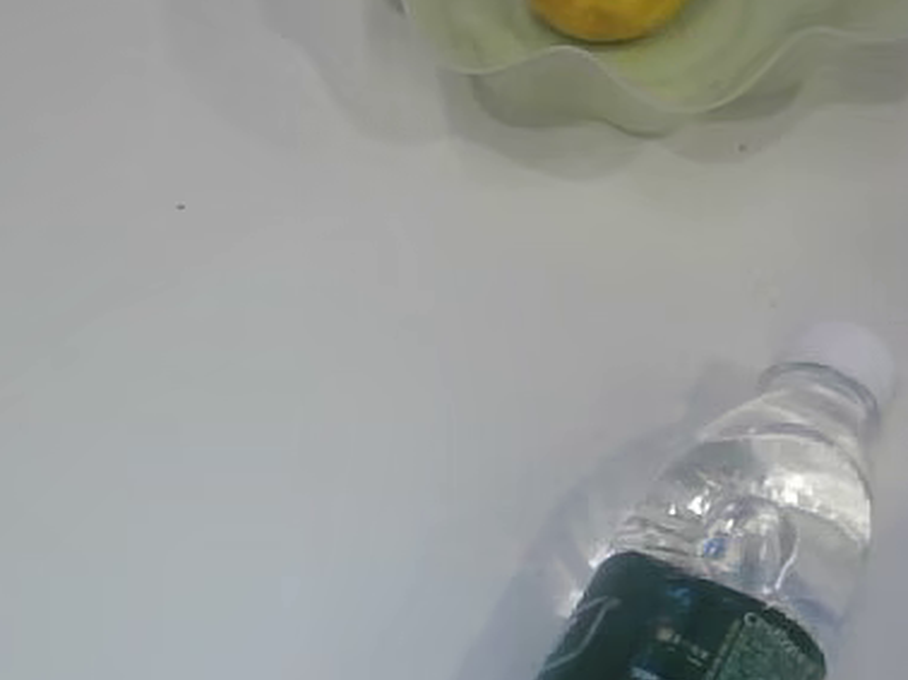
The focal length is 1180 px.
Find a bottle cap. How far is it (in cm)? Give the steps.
Position in the image: (849, 347)
Edges: (801, 334), (895, 379)
Apparent span = √((895 - 801)² + (379 - 334)²) = 104 px
Physical span ≈ 2.7 cm
Depth = focal length × physical span / apparent span = 1180 × 2.7 / 104 = 30.6 cm
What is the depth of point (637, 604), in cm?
27.0
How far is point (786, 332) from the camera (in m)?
0.372
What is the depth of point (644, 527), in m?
0.294
